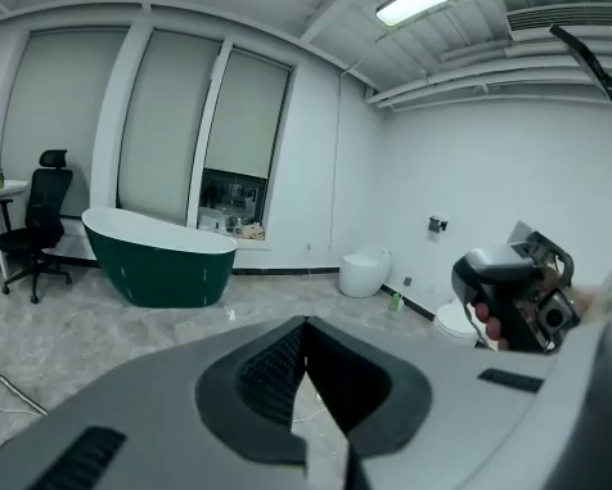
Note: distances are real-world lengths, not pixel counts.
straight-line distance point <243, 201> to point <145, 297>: 4.6ft
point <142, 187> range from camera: 5.2ft
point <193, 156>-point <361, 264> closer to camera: point <193, 156>
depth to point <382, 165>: 8.3ft
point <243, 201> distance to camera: 7.1ft
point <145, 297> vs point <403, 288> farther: point <403, 288>
